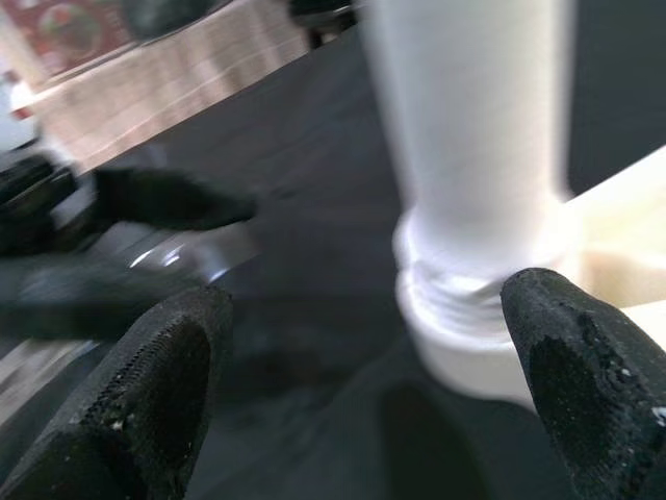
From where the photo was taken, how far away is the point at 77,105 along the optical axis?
0.79m

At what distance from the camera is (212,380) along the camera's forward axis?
0.09m

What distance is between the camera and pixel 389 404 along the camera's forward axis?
123mm

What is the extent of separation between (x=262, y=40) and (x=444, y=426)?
3.005 ft

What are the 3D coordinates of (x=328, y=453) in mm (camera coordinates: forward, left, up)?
(118, 2, -59)

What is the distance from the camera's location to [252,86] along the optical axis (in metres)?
0.35

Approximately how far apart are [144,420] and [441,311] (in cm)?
8.3

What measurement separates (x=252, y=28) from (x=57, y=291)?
2.869 ft

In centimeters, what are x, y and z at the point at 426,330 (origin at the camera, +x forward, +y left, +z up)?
(12.6, -2.7, -2.6)

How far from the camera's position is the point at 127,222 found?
0.598 feet

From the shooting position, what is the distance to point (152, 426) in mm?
66

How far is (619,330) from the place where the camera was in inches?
2.65

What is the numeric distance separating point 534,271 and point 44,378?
178 millimetres

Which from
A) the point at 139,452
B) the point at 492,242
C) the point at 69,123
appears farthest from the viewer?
the point at 69,123

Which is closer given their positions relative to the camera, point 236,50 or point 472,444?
point 472,444

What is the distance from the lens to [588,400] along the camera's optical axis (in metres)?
0.07

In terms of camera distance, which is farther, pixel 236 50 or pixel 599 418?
pixel 236 50

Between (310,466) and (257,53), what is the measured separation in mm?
906

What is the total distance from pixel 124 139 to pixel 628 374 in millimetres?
939

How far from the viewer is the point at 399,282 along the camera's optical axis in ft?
0.49

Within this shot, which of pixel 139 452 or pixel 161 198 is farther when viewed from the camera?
pixel 161 198

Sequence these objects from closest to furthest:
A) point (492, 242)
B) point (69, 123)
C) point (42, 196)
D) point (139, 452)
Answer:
point (139, 452) < point (492, 242) < point (42, 196) < point (69, 123)

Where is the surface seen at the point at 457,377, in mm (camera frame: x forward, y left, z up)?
(120, -35, -38)
